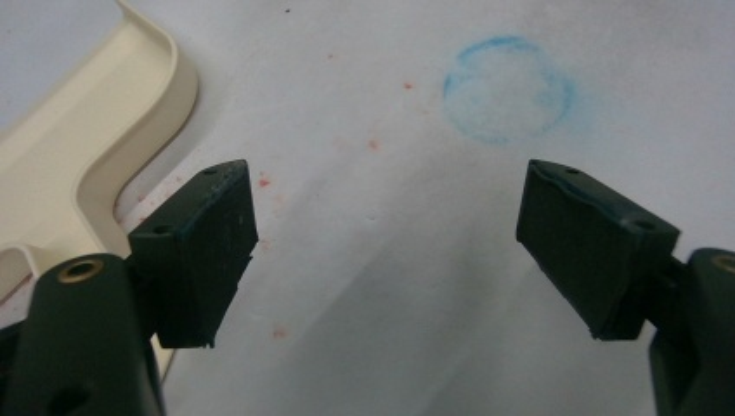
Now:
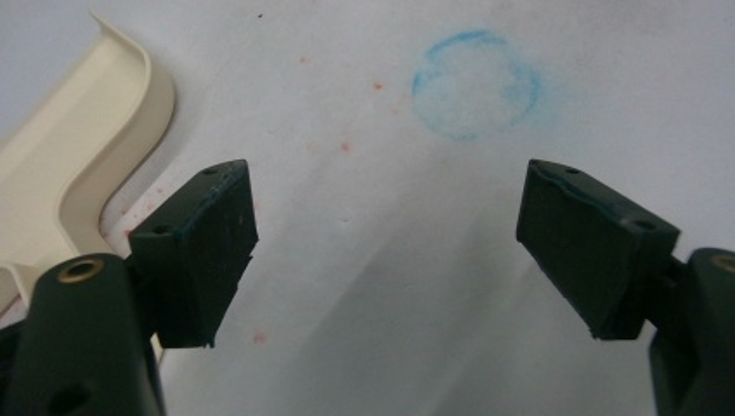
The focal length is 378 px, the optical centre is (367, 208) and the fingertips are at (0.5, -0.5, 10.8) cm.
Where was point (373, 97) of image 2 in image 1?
[403, 97]
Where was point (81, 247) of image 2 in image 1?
[97, 231]
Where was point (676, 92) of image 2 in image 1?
[712, 106]
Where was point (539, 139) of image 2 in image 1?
[573, 146]
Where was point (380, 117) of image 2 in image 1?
[409, 116]
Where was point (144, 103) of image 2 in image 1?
[169, 90]
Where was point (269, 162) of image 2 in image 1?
[293, 155]
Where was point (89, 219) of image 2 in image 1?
[104, 204]
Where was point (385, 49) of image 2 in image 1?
[416, 50]
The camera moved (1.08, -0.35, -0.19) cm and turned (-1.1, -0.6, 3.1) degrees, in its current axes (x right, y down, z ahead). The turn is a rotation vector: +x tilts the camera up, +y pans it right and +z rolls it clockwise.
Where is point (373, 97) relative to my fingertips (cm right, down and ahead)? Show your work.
In image 1: (403, 97)
Lens distortion: small
Corrected for the turn = (403, 97) rotated by (1.1, 0.6, -3.1) degrees = (401, 87)
Disparity in x = 401 - 373 = 28 px
Pixels from centre = 401 - 367 = 34 px
Depth = (focal length · move right - pixels from centre · move ahead) / disparity = (378 · 1.08 - 34 · (-0.19)) / 28 = (408.24 - (-6.46)) / 28 = 414.7 / 28 = 14.8 cm
Right of the camera = (x - centre x) · depth / focal length = (373 - 367) · 14.8 / 378 = 0.2 cm
Down from the camera = (y - centre y) · depth / focal length = (97 - 208) · 14.8 / 378 = -4.3 cm
Offset = (right, down, depth) - fingertips = (0.2, -4.3, 14.8) - (0.5, -0.5, 10.8) = (-0.3, -3.8, 4.0) cm
Between the fingers? no
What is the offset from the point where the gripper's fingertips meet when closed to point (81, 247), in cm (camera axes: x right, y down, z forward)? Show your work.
In image 1: (97, 231)
Lens distortion: small
Corrected for the turn = (97, 231) rotated by (1.1, 0.6, -3.1) degrees = (105, 238)
Disparity in x = 105 - 81 = 24 px
Pixels from centre = 105 - 367 = -262 px
Depth = (focal length · move right - pixels from centre · move ahead) / disparity = (378 · 1.08 - (-262) · (-0.19)) / 24 = (408.24 - 49.78) / 24 = 358.46 / 24 = 14.9 cm
Right of the camera = (x - centre x) · depth / focal length = (81 - 367) · 14.9 / 378 = -11.3 cm
Down from the camera = (y - centre y) · depth / focal length = (247 - 208) · 14.9 / 378 = 1.5 cm
Offset = (right, down, depth) - fingertips = (-11.3, 1.5, 14.9) - (0.5, -0.5, 10.8) = (-11.8, 2.0, 4.1) cm
Between the fingers? no
